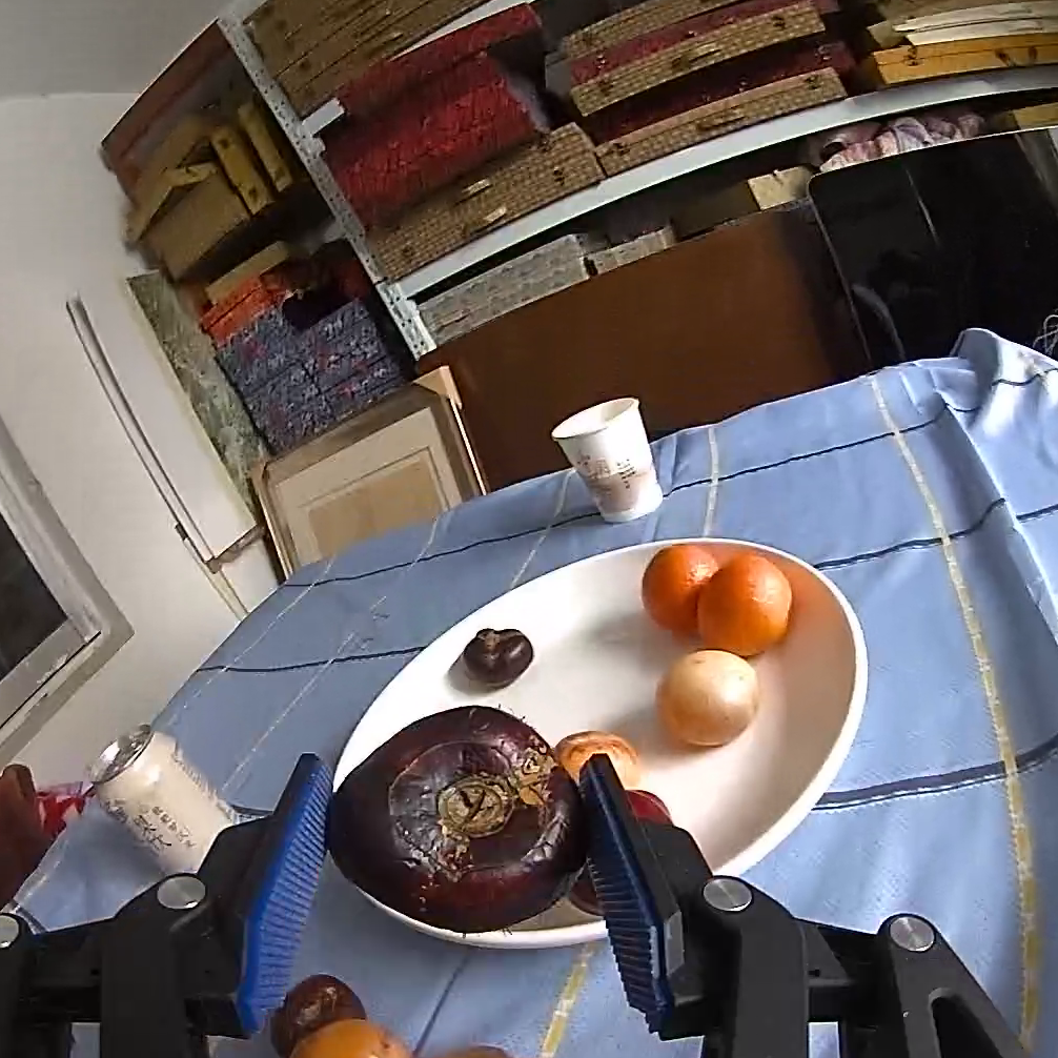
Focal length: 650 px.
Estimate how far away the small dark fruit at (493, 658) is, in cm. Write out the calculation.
True span ≈ 4.0 cm
Opposite edges: (472, 681), (521, 631)
Span in pixels = √((521 − 472)² + (681 − 631)²) = 70 px
Depth = focal length × true span ÷ span in pixels = 650 × 4.0 ÷ 70 = 37.1 cm
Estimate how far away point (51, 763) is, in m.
1.19
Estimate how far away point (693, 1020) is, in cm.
6.4
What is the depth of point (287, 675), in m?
0.57
